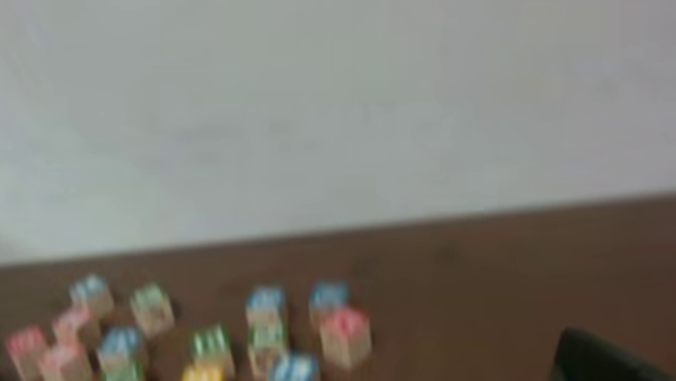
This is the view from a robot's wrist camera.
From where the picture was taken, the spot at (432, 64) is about 58.9 centimeters away.
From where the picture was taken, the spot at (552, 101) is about 61.0 centimeters away.
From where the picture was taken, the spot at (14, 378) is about 45.6 centimeters away.
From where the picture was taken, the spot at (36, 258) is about 66.3 centimeters away.
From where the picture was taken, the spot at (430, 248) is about 59.4 centimeters away.
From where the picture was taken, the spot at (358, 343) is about 43.8 centimeters away.
